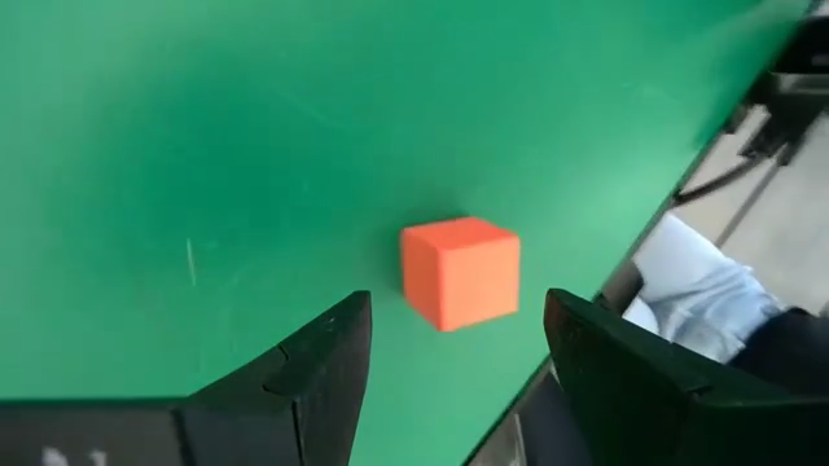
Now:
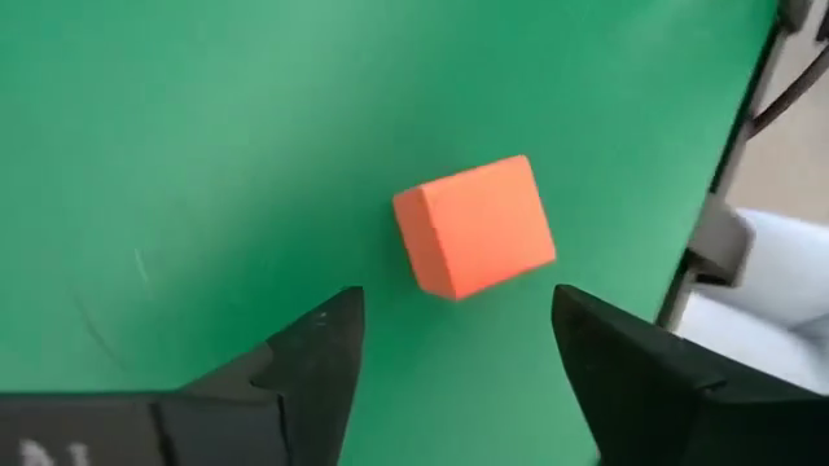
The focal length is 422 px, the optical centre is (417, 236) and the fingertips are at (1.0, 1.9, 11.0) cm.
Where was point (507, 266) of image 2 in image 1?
[484, 312]
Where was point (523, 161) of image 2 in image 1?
[517, 245]
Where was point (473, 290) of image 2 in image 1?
[458, 326]
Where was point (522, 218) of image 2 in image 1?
[504, 285]
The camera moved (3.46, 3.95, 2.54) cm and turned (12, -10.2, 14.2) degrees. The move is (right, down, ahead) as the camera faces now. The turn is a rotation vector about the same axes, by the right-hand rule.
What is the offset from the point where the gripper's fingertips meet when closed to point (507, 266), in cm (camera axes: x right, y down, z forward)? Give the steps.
Same point in image 1: (484, 312)
Lens distortion: small
With the camera's turn undone = (484, 312) rotated by (-12, 10.2, -14.2) degrees = (601, 383)
Disparity in y = 383 − 266 = 117 px
Pixels from centre = 383 − 236 = 147 px
Depth = (focal length × move down − pixels from centre × move ahead) ÷ disparity = (422 × 3.95 − 147 × 2.54) ÷ 117 = (1666.9 − 373.38) ÷ 117 = 1293.52 ÷ 117 = 11.1 cm
Right of the camera = (x − centre x) × depth ÷ focal length = (507 − 417) × 11.1 ÷ 422 = 2.4 cm
Down from the camera = (y − centre y) × depth ÷ focal length = (266 − 236) × 11.1 ÷ 422 = 0.8 cm
Offset = (right, down, depth) − fingertips = (2.4, 0.8, 11.1) − (1.0, 1.9, 11.0) = (1.4, -1.1, 0.1) cm
Would the fingertips close on that exact spot? maybe
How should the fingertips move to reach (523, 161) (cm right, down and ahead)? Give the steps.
Same point in image 1: (517, 245)
Lens distortion: small
With the camera's turn undone = (517, 245) rotated by (-12, 10.2, -14.2) degrees = (614, 301)
Disparity in y = 301 − 161 = 140 px
Pixels from centre = 301 − 236 = 65 px
Depth = (focal length × move down − pixels from centre × move ahead) ÷ disparity = (422 × 3.95 − 65 × 2.54) ÷ 140 = (1666.9 − 165.1) ÷ 140 = 1501.8 ÷ 140 = 10.7 cm
Right of the camera = (x − centre x) × depth ÷ focal length = (523 − 417) × 10.7 ÷ 422 = 2.7 cm
Down from the camera = (y − centre y) × depth ÷ focal length = (161 − 236) × 10.7 ÷ 422 = -1.9 cm
Offset = (right, down, depth) − fingertips = (2.7, -1.9, 10.7) − (1.0, 1.9, 11.0) = (1.7, -3.8, -0.3) cm
Would the fingertips close on that exact spot? no
